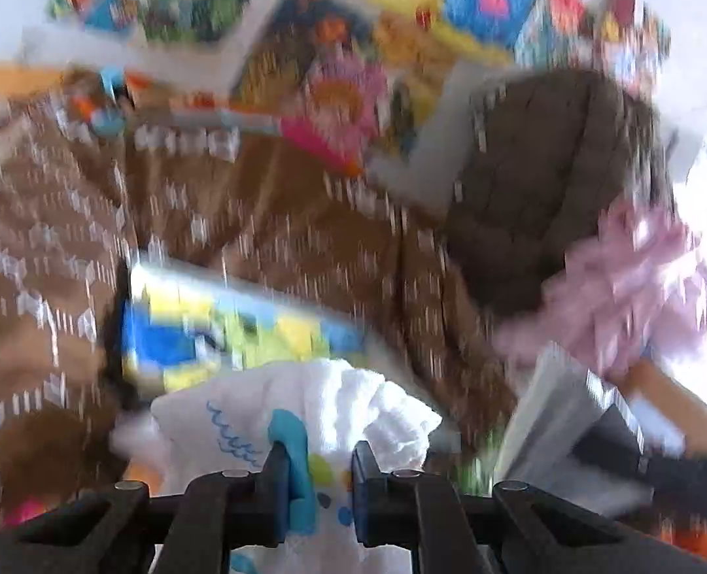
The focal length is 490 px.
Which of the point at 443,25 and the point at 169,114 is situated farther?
the point at 443,25

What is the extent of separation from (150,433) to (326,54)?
119.3 centimetres

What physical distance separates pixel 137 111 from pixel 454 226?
2.489 feet

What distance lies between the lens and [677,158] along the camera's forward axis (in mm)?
1560

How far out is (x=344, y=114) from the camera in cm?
127.7

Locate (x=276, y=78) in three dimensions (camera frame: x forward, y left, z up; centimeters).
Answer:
(119.5, 19.4, 55.4)

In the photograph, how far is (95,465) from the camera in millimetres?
254

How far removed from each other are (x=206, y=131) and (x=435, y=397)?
597mm

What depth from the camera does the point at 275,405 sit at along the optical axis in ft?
0.480

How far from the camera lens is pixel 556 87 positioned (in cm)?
101.8

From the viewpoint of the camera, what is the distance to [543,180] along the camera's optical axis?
3.347 feet

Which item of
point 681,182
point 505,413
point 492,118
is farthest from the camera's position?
point 681,182

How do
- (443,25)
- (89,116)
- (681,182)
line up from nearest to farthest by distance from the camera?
(89,116) → (443,25) → (681,182)

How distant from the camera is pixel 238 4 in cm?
109.4

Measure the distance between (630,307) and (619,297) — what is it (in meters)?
0.029

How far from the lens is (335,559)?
116 mm

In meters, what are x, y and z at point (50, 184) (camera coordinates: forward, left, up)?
(0.499, 0.360, 0.134)

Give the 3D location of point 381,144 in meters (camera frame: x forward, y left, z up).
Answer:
(1.335, -0.082, 0.402)

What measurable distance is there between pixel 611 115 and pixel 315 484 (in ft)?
3.632

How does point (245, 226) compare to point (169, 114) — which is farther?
point (169, 114)

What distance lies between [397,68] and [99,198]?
0.967 m

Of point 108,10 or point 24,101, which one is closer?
point 24,101

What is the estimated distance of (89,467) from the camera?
247 millimetres
